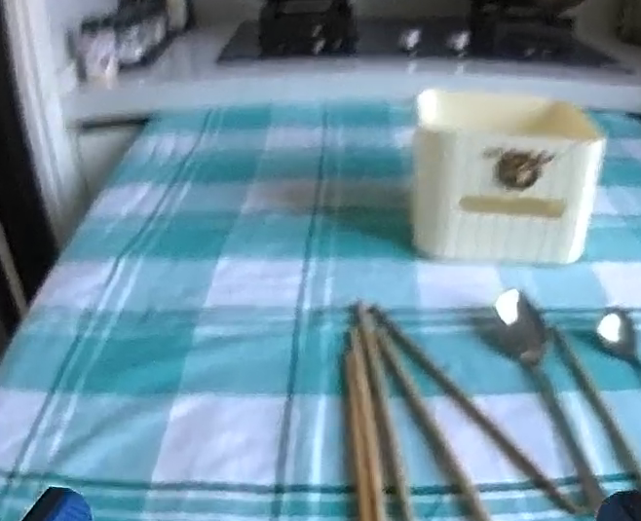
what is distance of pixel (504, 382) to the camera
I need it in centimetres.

40.4 centimetres

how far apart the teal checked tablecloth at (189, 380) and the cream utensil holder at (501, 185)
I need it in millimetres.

298 millimetres

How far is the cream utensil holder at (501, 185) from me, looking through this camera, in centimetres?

49.3 centimetres

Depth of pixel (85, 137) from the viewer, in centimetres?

94.2 centimetres

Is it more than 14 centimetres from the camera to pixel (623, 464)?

yes

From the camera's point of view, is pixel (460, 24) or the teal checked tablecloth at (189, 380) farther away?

pixel (460, 24)

